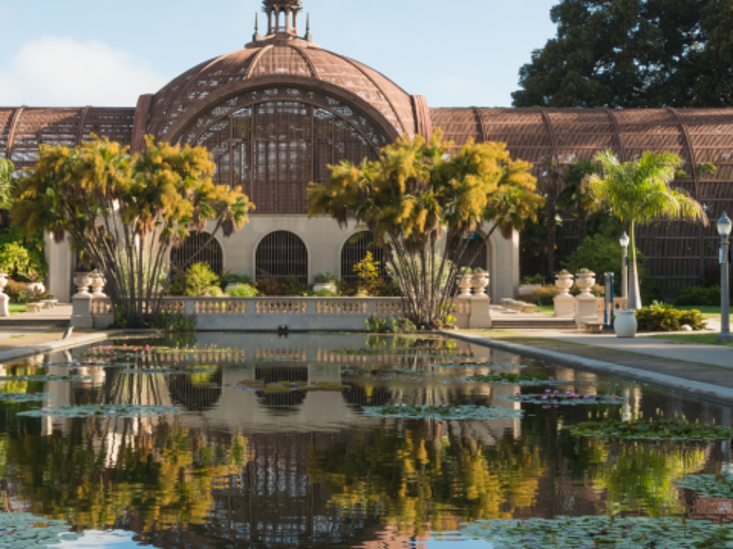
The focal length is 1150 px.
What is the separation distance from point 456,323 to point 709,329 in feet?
23.8

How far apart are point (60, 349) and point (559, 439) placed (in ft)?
53.4

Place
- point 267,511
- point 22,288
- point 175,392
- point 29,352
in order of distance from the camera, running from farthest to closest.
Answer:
1. point 22,288
2. point 29,352
3. point 175,392
4. point 267,511

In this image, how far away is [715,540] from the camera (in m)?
7.28

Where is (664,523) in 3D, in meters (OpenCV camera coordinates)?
(1.94, 1.63, 7.74)

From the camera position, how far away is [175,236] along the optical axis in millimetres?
33466

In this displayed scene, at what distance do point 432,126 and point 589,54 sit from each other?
1987 centimetres

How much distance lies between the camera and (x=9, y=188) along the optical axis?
41204mm

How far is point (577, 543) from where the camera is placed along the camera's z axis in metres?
7.17

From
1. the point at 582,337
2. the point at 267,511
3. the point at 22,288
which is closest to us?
the point at 267,511

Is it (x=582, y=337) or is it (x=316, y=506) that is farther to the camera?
(x=582, y=337)

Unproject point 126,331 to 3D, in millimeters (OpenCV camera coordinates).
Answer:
(-6800, 1605, 32304)

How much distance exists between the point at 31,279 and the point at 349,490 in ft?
129

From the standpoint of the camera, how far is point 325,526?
7.57 metres

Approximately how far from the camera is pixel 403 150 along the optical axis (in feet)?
106

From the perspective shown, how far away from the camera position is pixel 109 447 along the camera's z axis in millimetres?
10834

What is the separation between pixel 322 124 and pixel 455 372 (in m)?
28.6

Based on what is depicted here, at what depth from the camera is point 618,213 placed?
3941 cm

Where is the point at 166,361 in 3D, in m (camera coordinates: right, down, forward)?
(-3.85, 1.68, 21.99)

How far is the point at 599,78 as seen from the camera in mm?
68588

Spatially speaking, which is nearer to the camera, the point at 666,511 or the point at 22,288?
the point at 666,511

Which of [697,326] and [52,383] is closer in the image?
[52,383]

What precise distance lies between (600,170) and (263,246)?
45.5ft
